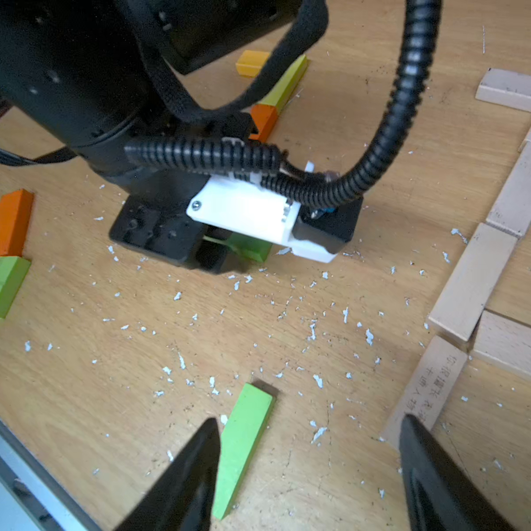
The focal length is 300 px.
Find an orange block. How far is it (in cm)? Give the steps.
Location: (10, 225)
Endpoints: (2, 257), (21, 189)
Apparent size = √((21 - 2)² + (257 - 189)²) = 71 px
Actual size ≈ 8.4 cm
Depth = focal length · actual size / apparent size = 300 · 8.4 / 71 = 35.5 cm
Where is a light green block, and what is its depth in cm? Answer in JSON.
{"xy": [0, 286], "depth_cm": 30.0}
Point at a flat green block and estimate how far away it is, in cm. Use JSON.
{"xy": [245, 442], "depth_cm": 20.5}
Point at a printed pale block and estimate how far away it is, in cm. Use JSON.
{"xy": [429, 386], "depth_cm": 19.9}
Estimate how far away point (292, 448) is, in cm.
20.9
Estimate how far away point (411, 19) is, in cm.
7.2
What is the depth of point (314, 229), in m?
0.167
